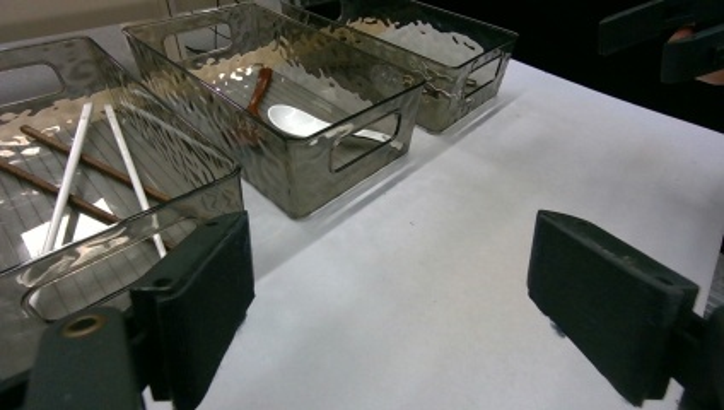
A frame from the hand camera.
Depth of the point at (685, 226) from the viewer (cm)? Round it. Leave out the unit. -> 33
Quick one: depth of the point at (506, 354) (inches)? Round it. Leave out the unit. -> 9
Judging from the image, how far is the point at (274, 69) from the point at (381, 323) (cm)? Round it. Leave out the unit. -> 37
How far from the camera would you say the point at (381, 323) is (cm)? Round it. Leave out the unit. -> 24
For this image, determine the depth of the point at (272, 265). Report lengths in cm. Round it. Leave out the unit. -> 26
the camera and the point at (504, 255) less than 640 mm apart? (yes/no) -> Yes
